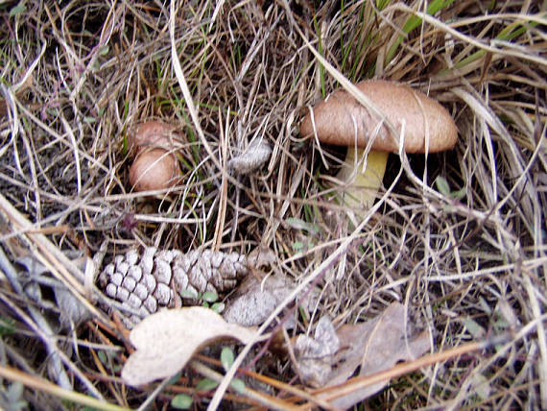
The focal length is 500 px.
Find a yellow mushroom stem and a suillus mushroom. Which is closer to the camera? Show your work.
Yellow mushroom stem: at (362, 178), depth ≈ 20.3 cm
Suillus mushroom: at (371, 126), depth ≈ 17.7 cm
Compare the depths: 17.7 < 20.3
Answer: suillus mushroom
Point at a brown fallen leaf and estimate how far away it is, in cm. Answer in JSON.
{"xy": [359, 351], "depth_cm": 15.9}
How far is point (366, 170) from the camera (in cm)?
20.1
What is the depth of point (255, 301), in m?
0.172
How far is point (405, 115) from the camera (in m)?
0.177
